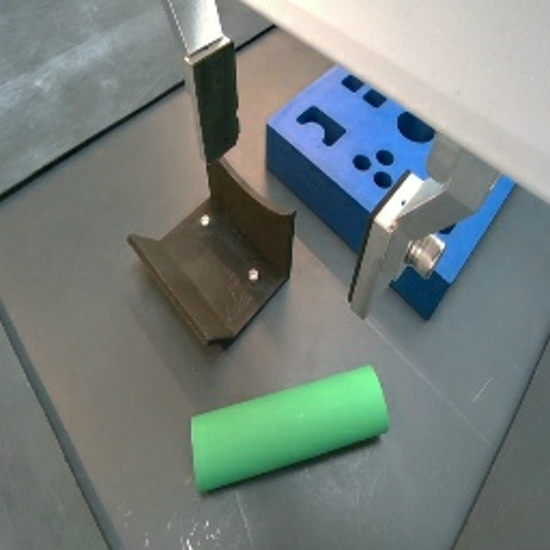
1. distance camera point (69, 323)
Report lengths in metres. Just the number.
0.32
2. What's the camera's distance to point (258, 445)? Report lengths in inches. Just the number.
10
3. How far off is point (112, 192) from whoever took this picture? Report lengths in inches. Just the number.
16
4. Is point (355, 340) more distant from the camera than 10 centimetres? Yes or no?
yes
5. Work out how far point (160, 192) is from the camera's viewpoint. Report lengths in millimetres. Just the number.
397
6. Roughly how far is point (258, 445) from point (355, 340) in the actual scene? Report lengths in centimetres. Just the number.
12
